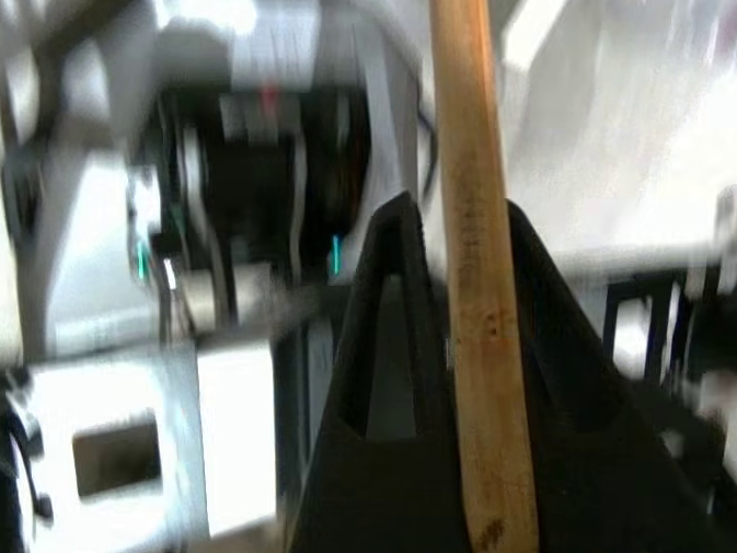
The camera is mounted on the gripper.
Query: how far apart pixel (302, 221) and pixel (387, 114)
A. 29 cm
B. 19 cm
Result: B
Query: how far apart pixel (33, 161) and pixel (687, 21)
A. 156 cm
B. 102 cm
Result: B
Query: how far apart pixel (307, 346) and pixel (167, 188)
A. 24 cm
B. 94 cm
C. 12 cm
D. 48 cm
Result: D
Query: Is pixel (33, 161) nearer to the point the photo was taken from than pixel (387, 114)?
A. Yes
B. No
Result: A
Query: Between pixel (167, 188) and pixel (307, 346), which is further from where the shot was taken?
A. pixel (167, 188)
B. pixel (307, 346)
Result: A
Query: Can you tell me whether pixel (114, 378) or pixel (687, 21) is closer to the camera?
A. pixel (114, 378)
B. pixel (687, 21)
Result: A
